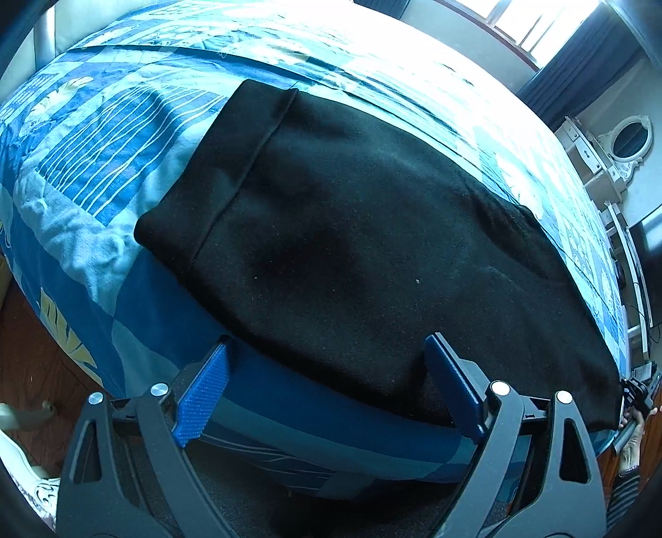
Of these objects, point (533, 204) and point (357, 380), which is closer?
point (357, 380)

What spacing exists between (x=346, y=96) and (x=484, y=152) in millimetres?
224

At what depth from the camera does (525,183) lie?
33.2cm

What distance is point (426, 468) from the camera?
129 mm

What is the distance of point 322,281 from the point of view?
12.7 centimetres

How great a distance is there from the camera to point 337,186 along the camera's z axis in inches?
5.77

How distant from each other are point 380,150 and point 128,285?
0.189 metres

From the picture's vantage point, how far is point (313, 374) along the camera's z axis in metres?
0.114

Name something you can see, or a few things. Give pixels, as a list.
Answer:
- blue bed (95, 174)

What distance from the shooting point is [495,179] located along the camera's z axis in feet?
0.923

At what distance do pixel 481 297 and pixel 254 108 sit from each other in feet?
0.683

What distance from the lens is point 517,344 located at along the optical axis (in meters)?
0.149

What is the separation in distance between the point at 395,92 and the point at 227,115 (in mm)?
269

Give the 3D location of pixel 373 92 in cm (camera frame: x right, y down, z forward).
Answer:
(5.6, -22.5, 27.7)

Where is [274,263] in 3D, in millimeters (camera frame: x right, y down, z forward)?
(-27, -1, 123)

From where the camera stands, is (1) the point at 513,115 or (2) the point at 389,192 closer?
(2) the point at 389,192

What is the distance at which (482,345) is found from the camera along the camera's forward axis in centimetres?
14.0

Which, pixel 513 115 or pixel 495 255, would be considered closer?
pixel 495 255
